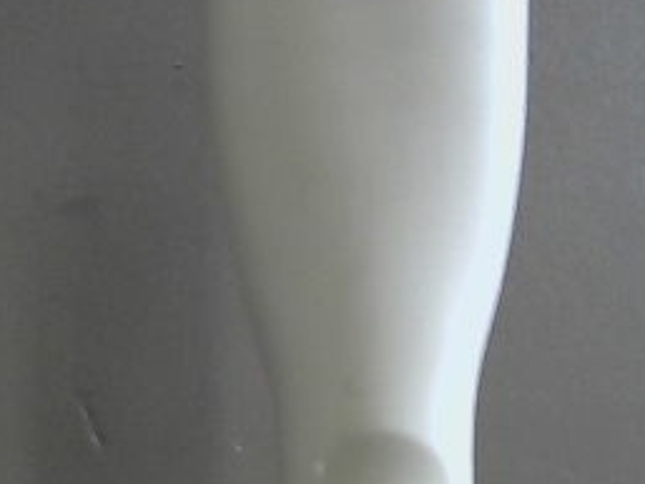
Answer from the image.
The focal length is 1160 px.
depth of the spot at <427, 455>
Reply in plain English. From the viewpoint of this photo, the spot at <427, 455> is 13.8 centimetres away.
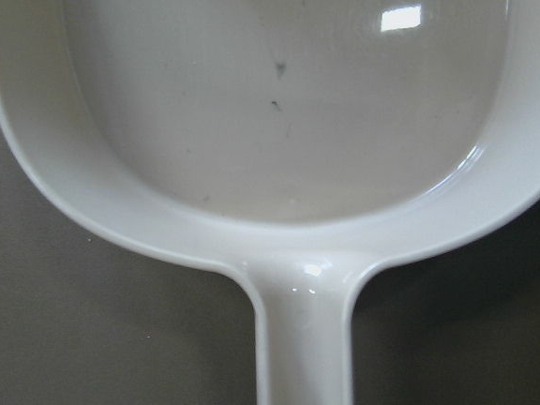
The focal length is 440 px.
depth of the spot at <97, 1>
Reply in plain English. From the viewpoint of this photo, the spot at <97, 1> is 19.7 centimetres away.
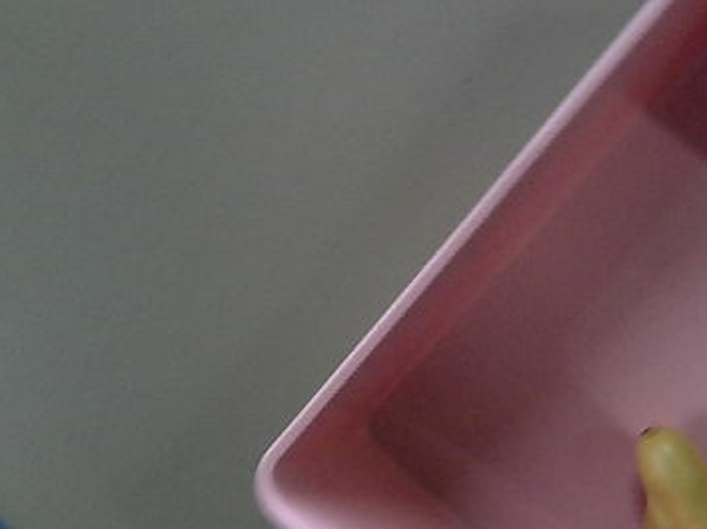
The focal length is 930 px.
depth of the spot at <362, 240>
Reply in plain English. From the viewpoint of this photo, the spot at <362, 240> is 34.9 centimetres away.
